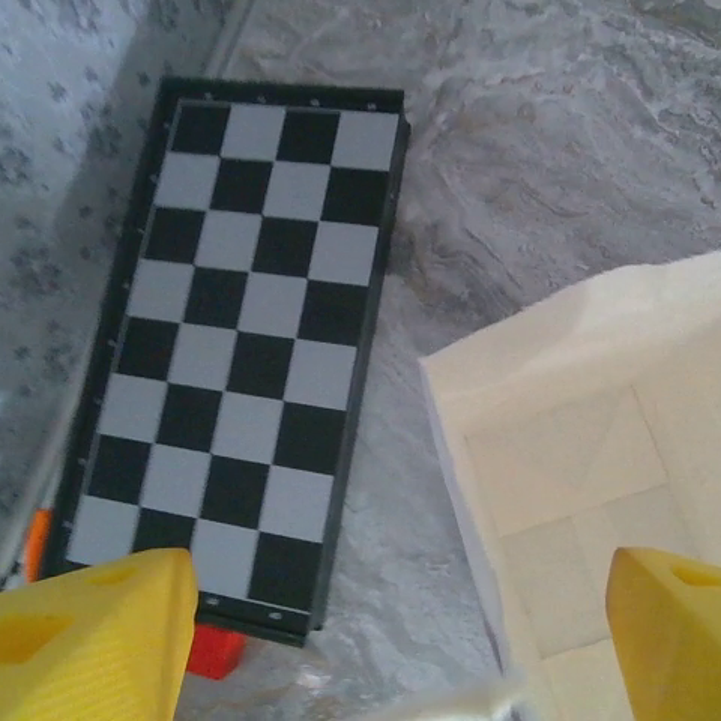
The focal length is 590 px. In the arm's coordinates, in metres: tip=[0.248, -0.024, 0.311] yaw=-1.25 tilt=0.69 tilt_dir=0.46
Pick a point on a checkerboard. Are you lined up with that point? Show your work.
Checkerboard: pixel (250, 331)
Spot straight below the gripper: (455, 524)
Error right in the image ≈ -0.127 m
Error up in the image ≈ 0.121 m
Image right, in the arm's axes = (cos(yaw), sin(yaw)) = (cos(-1.25), sin(-1.25)) = (0.315, -0.949)
Image up, in the arm's axes = (-sin(yaw), cos(yaw)) = (0.949, 0.315)
Move = error right × image right + error up × image up = -0.127 × (0.315, -0.949) + 0.121 × (0.949, 0.315) = (0.075, 0.159) m
New position = tip + move = (0.248, -0.024) + (0.075, 0.159) = (0.323, 0.135) m
Distance to move = √(0.075² + 0.159²) = 0.176 m
Lined up (within 0.02 m)? 0.176 ≥ 0.02, so no
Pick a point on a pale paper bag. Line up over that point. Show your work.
Pale paper bag: pixel (685, 436)
Spot straight below the gripper: (455, 524)
Error right in the image ≈ 0.139 m
Error up in the image ≈ 0.052 m
Image right, in the arm's axes = (cos(yaw), sin(yaw)) = (cos(-1.25), sin(-1.25)) = (0.315, -0.949)
Image up, in the arm's axes = (-sin(yaw), cos(yaw)) = (0.949, 0.315)
Move = error right × image right + error up × image up = 0.139 × (0.315, -0.949) + 0.052 × (0.949, 0.315) = (0.093, -0.116) m
New position = tip + move = (0.248, -0.024) + (0.093, -0.116) = (0.341, -0.140) m
Distance to move = √(0.093² + (-0.116)²) = 0.149 m
Already lined up (within 0.02 m)? 0.149 ≥ 0.02, so no
